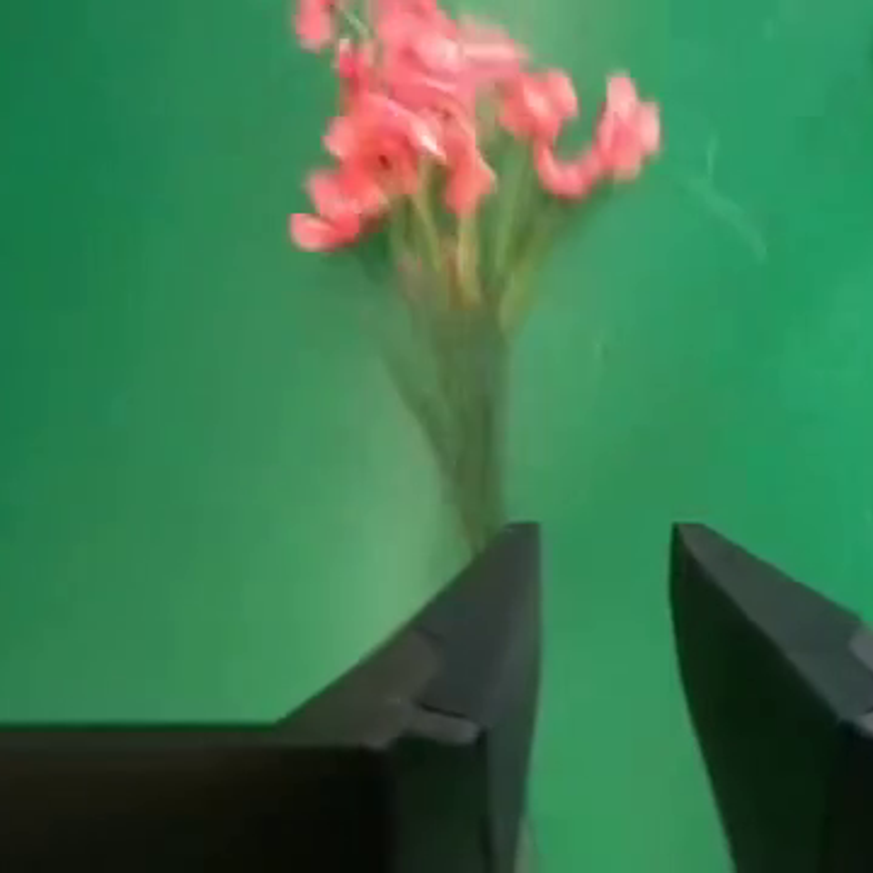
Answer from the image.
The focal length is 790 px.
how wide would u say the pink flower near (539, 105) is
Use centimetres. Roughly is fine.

About 3 cm.

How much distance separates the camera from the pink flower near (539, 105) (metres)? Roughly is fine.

About 0.35 m.

